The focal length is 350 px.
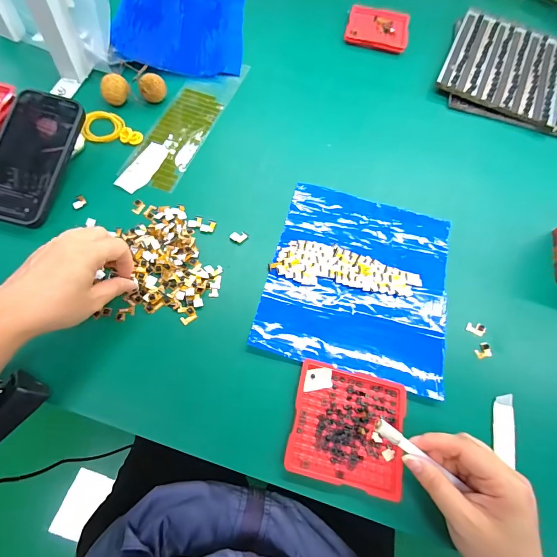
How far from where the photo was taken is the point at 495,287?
42.8 cm

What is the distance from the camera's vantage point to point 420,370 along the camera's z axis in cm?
35.3

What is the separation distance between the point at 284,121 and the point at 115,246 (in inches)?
12.70

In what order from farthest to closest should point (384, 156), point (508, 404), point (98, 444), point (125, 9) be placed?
point (98, 444)
point (125, 9)
point (384, 156)
point (508, 404)

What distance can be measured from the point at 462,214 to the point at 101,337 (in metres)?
0.450

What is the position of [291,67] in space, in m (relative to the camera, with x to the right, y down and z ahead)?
(0.018, -0.321, 0.557)

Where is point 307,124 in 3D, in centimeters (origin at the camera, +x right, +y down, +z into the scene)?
(4.0, -21.7, 51.1)

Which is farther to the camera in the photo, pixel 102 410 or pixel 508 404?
pixel 508 404

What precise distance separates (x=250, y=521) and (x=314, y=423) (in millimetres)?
121

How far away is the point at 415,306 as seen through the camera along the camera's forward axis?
1.283ft

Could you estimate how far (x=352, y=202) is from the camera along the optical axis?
17.77 inches

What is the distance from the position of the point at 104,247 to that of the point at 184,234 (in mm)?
112

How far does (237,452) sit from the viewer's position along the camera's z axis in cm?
30.0

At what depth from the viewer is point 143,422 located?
0.999ft

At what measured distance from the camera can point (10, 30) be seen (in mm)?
484

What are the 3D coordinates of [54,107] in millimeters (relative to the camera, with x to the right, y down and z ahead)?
(-261, -198, 399)

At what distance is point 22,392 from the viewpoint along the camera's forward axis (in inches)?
9.99

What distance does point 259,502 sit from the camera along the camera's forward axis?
0.337 meters

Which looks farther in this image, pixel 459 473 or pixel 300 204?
pixel 300 204

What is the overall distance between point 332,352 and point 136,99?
16.63 inches

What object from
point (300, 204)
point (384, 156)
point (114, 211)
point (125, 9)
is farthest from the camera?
point (125, 9)

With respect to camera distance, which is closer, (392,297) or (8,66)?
(392,297)
